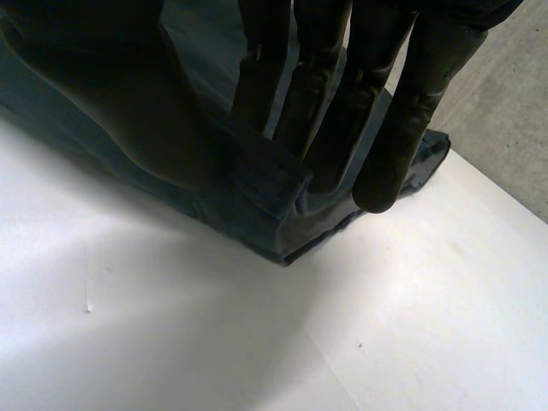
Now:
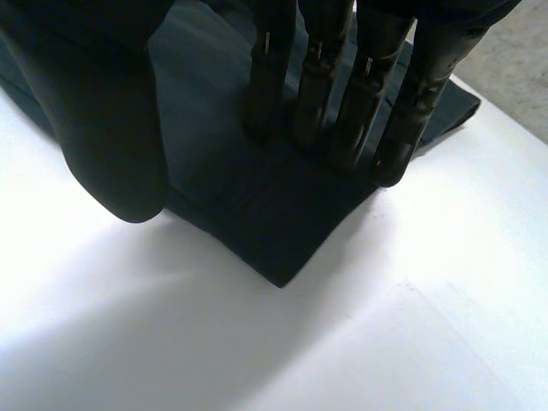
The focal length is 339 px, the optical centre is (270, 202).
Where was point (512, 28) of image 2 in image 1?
[536, 124]
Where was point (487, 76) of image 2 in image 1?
[510, 170]
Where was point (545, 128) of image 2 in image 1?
out of view
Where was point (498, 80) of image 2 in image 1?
[522, 175]
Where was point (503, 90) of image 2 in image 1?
[528, 187]
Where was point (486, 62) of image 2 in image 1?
[508, 156]
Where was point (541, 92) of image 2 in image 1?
out of view
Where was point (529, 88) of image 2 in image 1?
out of view
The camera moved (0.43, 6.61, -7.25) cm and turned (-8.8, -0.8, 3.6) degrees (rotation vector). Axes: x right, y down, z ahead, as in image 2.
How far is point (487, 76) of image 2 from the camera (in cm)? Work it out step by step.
Same point in image 1: (510, 170)
Lens distortion: small
With the camera's turn undone = (510, 170) rotated by (8.8, 0.8, -3.6) degrees = (520, 100)
Disparity in x = 520 - 487 = 33 px
Pixels from centre = 520 - 270 = 250 px
Depth = (focal length * move right - pixels from centre * move ahead) / disparity = (339 * 0.43 - 250 * (-7.25)) / 33 = (145.77 - (-1812.5)) / 33 = 1958.27 / 33 = 59.3 cm
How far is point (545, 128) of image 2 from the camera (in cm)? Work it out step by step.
Same point in image 1: out of view, so can't triangulate
Depth by eye: about 55.1 cm
